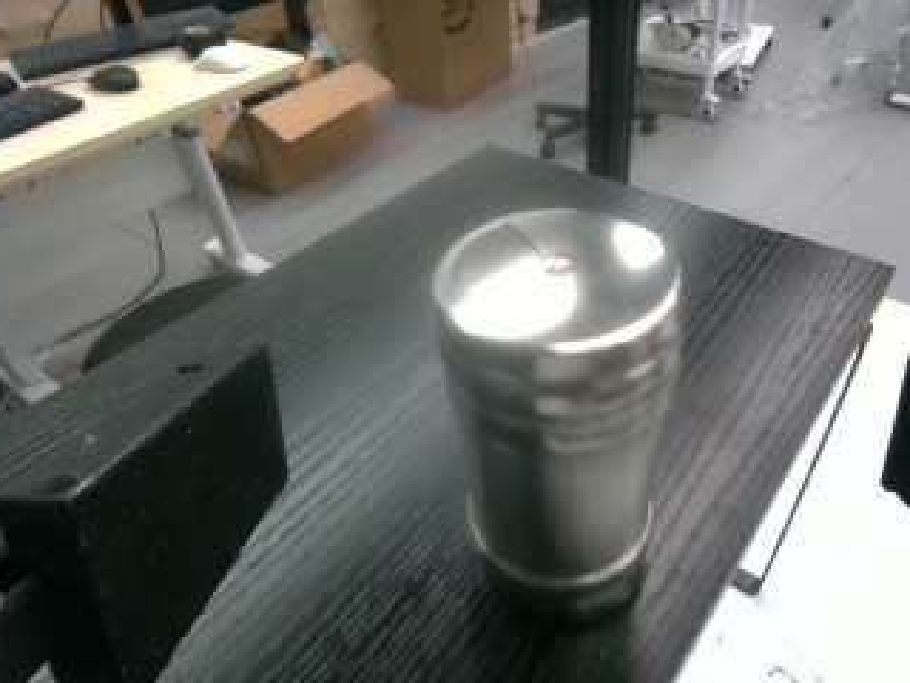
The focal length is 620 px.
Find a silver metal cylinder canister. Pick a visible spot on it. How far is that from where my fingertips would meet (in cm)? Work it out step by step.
Where the fingertips would meet: at (573, 383), depth ≈ 11.4 cm
Silver metal cylinder canister: at (555, 286), depth ≈ 9.3 cm
Forward = object depth - fingertip depth = 9.3 - 11.4 = -2.1 cm
Right of the fingertips ≈ -0.4 cm
Down from the fingertips ≈ -1.6 cm
Straight-line distance = sqrt(forward^2 + right^2 + down^2) = sqrt((-2.1)^2 + (-0.4)^2 + (-1.6)^2) = 2.7 cm
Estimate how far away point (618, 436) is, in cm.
9.8
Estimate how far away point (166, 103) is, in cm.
106.7
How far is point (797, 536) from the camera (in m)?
0.384
